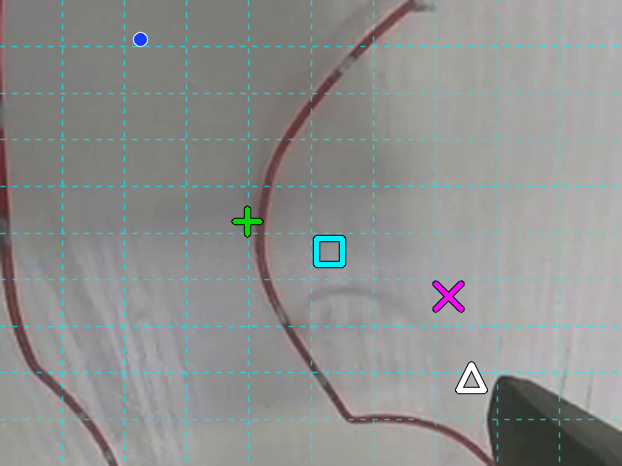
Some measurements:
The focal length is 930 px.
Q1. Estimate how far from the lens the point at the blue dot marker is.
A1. Estimated at 13.8 cm.

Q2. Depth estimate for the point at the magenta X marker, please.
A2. Depth: 18.0 cm.

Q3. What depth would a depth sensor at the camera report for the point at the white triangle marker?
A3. Maybe 19.4 cm.

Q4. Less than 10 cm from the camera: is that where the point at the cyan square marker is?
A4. nope

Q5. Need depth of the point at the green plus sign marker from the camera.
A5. It's roughly 15.9 cm from the lens.

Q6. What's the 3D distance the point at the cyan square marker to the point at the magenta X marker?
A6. Looks like 2.8 cm.

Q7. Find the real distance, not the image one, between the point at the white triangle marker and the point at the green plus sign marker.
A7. My estimate is 6.5 cm.

